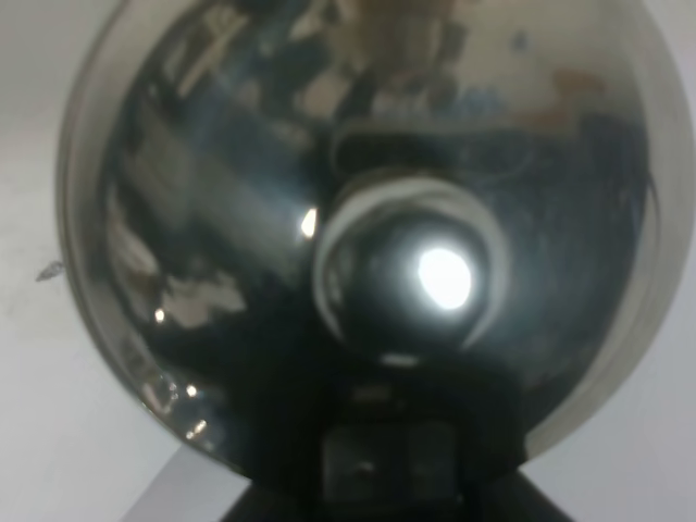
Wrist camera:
**What distance separates the point at (10,100) from the camera? No need to be exact.**
21 cm.

**How far into the scene is the point at (47,312), counting from the camera? No need to be exact.**
32 cm.

**So which is further, the point at (17,419) or the point at (52,77)?**
The point at (17,419).

